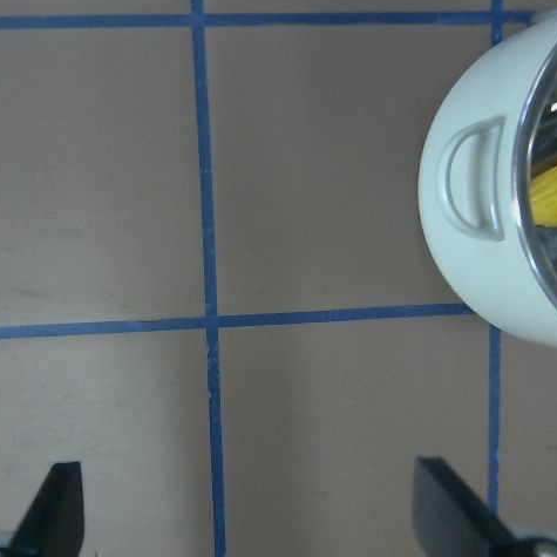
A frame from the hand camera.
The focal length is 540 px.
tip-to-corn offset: Right: 23.2cm; up: 9.5cm; forward: 22.7cm.
